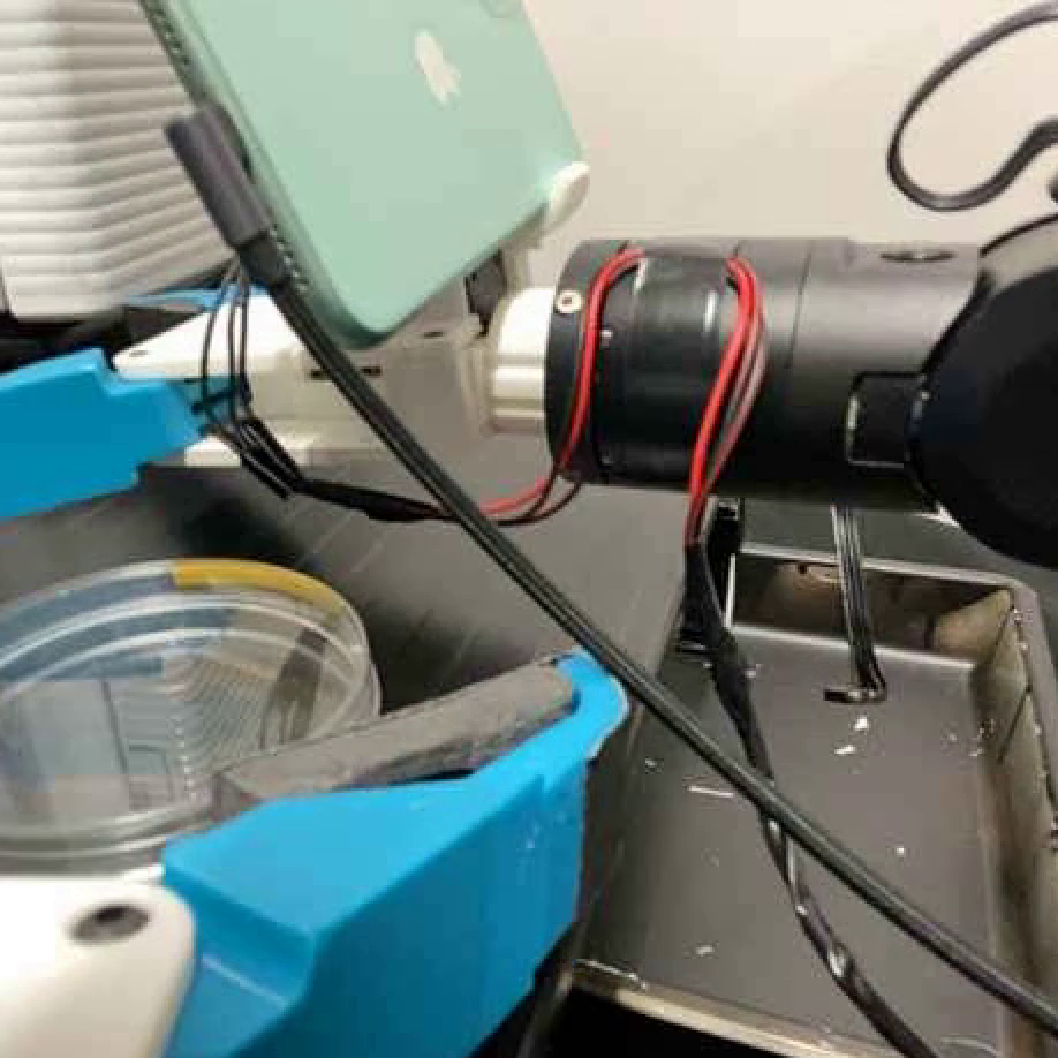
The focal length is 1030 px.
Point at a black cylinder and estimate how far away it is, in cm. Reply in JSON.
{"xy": [858, 316], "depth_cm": 18.9}
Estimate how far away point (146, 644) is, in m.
0.224
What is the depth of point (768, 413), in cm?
19.6
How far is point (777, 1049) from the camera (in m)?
0.280
